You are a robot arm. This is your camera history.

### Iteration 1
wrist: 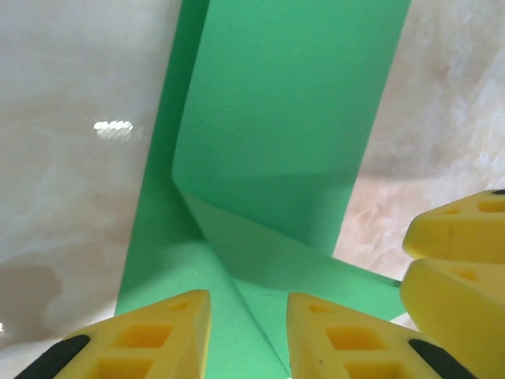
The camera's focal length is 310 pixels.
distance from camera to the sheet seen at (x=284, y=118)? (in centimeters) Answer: ~11.5 centimeters
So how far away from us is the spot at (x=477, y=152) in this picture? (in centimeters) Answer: ~21.4 centimeters

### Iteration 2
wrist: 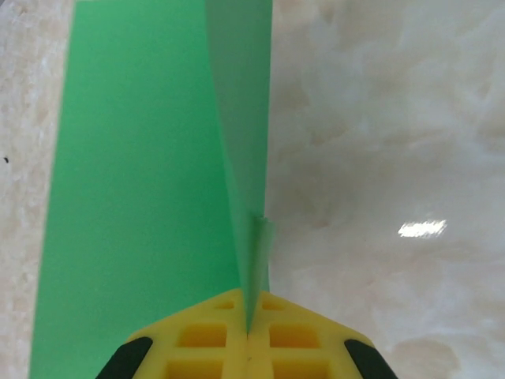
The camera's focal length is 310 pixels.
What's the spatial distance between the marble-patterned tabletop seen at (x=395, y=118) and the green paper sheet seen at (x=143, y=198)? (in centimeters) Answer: ~14.5 centimeters
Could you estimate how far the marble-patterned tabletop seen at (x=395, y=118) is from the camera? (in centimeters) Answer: ~14.4 centimeters

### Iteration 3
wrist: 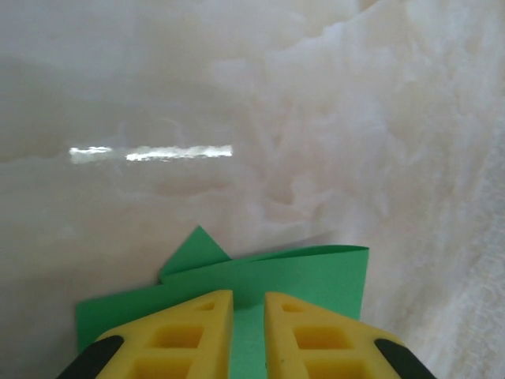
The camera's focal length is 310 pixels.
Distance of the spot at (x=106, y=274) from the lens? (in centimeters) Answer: ~7.2 centimeters
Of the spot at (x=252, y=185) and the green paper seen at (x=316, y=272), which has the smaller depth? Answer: the spot at (x=252, y=185)
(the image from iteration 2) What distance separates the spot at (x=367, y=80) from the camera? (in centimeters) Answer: ~15.1 centimeters
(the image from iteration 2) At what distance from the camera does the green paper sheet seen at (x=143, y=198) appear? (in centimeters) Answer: ~19.0 centimeters
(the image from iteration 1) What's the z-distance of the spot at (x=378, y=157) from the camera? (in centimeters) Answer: ~15.3 centimeters
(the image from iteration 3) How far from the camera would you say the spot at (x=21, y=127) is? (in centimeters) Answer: ~5.7 centimeters
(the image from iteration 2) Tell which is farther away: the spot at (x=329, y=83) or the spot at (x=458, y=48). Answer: the spot at (x=329, y=83)
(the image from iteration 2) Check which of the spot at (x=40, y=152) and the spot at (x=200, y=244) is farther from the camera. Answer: the spot at (x=40, y=152)
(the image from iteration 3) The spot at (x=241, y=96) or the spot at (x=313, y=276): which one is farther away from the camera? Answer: the spot at (x=313, y=276)
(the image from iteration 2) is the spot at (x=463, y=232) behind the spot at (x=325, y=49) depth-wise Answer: no
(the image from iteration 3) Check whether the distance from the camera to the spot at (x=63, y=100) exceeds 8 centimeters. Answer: no
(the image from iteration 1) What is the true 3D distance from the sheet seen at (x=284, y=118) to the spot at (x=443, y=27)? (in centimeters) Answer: ~11.3 centimeters
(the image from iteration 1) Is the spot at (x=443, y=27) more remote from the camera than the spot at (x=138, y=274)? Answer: yes
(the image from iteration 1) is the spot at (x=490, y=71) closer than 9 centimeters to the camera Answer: no
